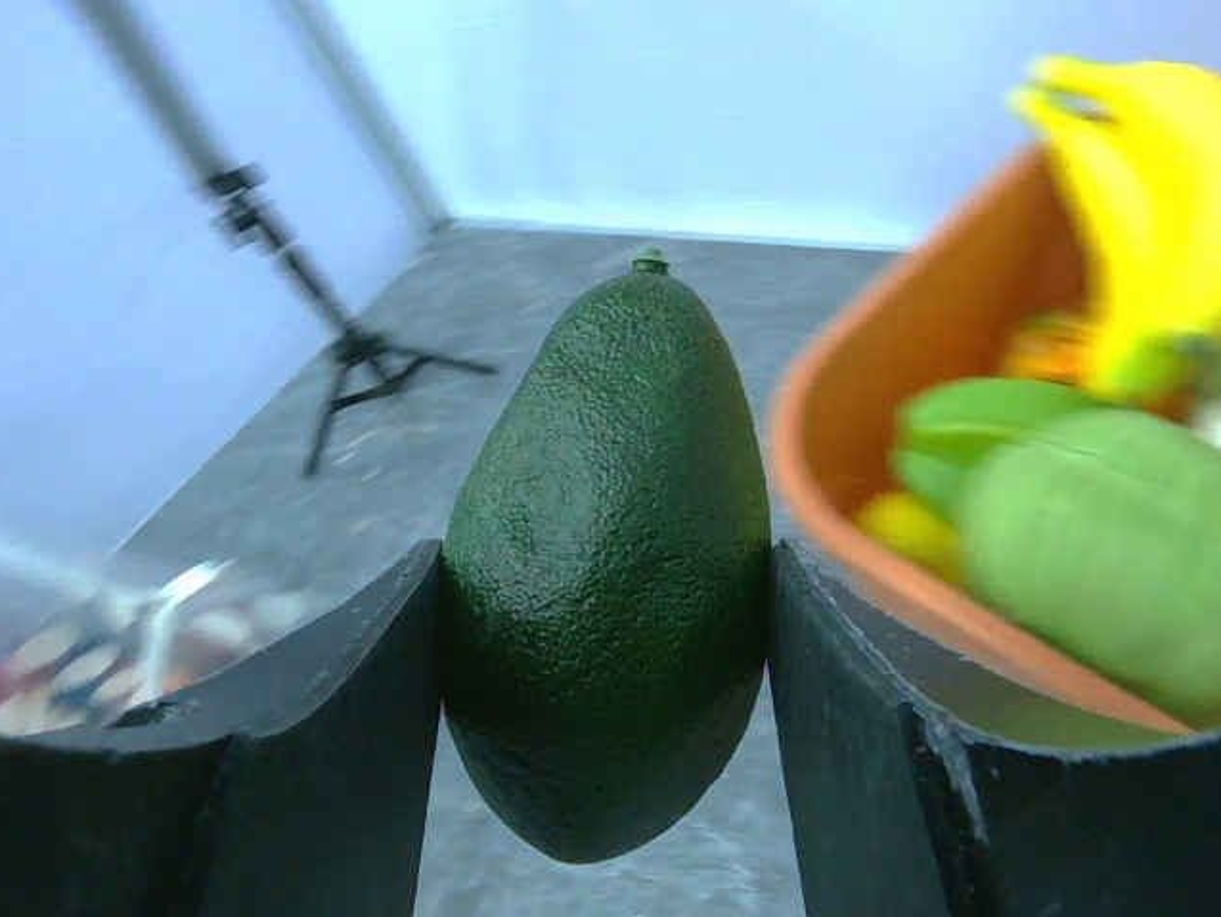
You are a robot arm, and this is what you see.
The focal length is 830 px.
I'm trying to figure out if the green fruit at pixel 607,531 or the yellow fruit at pixel 900,521 is closer to the camera. Which? Tell me briefly.
=> The green fruit.
Is the green fruit at pixel 607,531 more than 10cm wide, edge to edge? Answer yes or no.
=> no
What length does the green fruit at pixel 607,531 have? Tell me briefly.
=> Roughly 9.7cm.
